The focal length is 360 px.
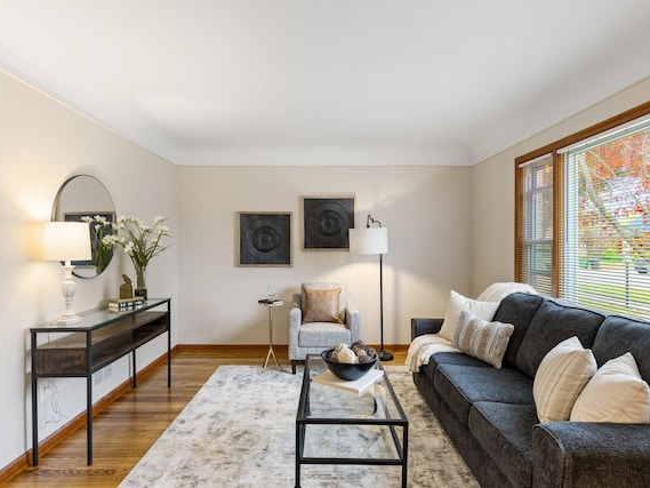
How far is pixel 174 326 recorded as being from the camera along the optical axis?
15.1ft

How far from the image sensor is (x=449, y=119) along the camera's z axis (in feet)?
12.0

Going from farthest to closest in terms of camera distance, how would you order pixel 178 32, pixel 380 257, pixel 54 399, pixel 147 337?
pixel 380 257, pixel 147 337, pixel 54 399, pixel 178 32

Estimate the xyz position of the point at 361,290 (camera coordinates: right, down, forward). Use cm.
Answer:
(47, 61, 471)

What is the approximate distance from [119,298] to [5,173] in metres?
1.41

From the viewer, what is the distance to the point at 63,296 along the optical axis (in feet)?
8.21

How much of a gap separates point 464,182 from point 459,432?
3.36 meters

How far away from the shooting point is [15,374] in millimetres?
2200

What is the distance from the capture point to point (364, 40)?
7.14 feet

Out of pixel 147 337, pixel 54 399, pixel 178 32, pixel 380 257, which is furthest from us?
pixel 380 257

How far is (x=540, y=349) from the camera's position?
234cm

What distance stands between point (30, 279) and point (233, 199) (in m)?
2.62

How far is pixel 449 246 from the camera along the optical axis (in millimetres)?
4759

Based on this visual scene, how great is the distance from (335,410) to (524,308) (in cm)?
167

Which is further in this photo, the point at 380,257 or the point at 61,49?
the point at 380,257

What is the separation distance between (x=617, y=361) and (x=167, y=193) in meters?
4.42

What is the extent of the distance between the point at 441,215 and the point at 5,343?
4.43 metres

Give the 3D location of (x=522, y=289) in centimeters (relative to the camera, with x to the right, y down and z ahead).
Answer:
(176, 41, 323)

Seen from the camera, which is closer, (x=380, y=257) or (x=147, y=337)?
(x=147, y=337)

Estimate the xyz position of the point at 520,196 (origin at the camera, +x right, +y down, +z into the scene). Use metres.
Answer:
(1.97, -0.48, 3.67)

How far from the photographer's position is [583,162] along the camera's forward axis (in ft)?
9.46

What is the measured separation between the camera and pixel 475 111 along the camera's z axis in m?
3.45

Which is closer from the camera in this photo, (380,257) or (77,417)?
(77,417)
